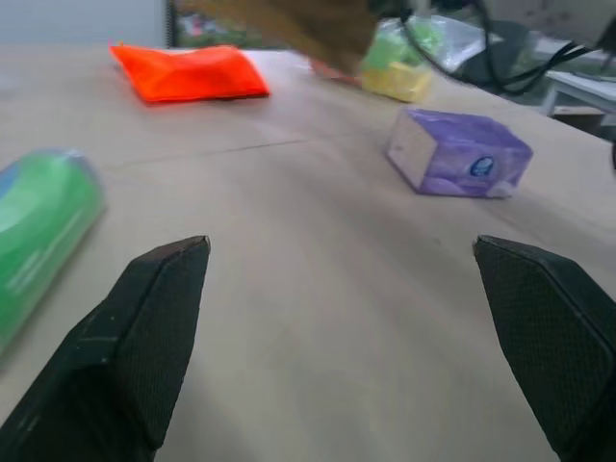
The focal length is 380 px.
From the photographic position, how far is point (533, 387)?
0.244ft

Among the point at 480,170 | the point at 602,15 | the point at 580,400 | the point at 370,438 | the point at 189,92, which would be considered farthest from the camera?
the point at 189,92

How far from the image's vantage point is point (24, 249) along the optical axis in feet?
0.56

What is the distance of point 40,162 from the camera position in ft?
0.68

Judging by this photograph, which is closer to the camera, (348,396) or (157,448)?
(157,448)

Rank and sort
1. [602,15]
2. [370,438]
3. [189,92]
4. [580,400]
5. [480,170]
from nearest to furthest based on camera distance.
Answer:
1. [580,400]
2. [370,438]
3. [602,15]
4. [480,170]
5. [189,92]

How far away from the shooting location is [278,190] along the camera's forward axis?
31.6 centimetres

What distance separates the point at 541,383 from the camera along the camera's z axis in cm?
7.2

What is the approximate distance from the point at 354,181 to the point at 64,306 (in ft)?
0.81

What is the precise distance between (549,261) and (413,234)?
0.22 meters

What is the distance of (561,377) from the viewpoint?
66mm

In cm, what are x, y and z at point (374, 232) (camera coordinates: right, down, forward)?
(5.0, 0.0, 28.6)

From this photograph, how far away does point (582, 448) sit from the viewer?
0.202 ft

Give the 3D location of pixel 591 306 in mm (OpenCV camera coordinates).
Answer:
(48, 13, 64)

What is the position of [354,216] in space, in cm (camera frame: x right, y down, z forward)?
(3.7, -1.2, 30.2)

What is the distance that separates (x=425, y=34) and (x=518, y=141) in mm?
285

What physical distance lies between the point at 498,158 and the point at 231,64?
1.118 feet

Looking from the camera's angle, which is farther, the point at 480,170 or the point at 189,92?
the point at 189,92

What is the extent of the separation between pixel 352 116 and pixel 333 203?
23.0cm

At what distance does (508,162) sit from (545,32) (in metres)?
0.11

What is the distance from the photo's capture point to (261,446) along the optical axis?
0.477 ft

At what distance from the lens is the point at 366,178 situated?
35.9 centimetres

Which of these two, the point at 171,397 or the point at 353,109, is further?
the point at 353,109
